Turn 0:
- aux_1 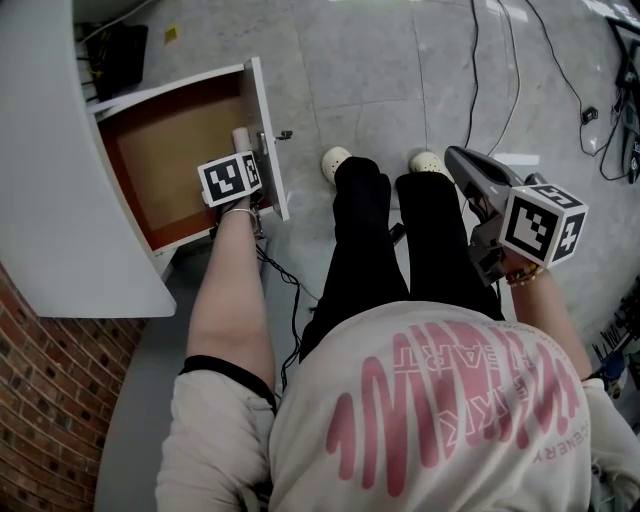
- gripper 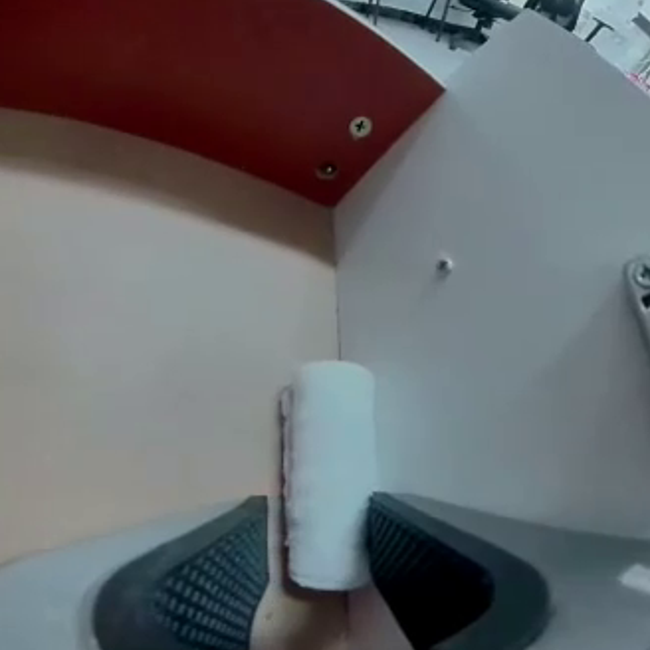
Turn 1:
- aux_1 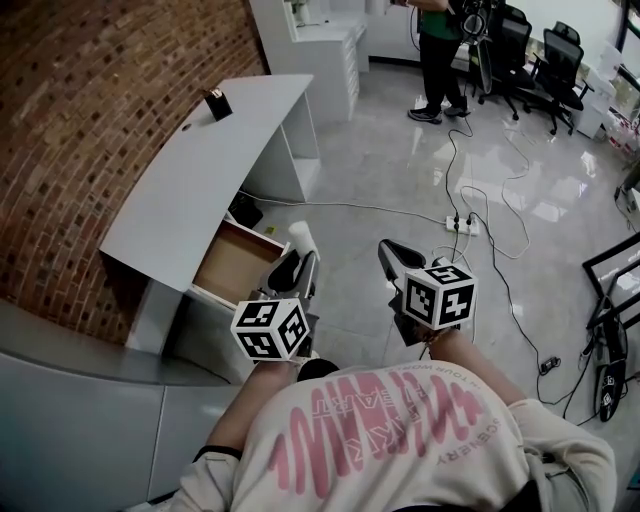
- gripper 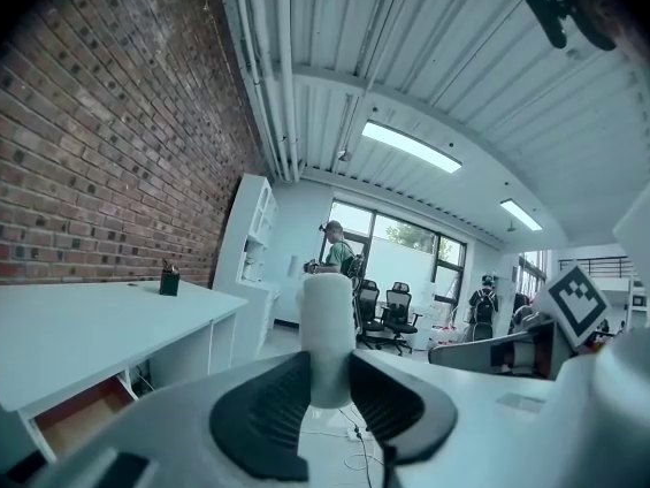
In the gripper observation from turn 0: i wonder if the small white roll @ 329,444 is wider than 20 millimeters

yep

